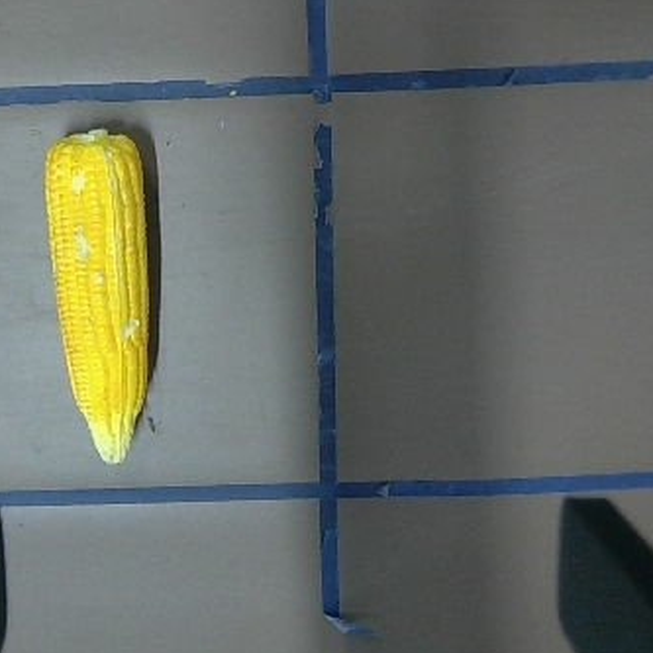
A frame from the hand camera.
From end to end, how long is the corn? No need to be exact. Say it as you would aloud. Seven inches
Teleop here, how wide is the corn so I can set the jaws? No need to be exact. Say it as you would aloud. Two inches
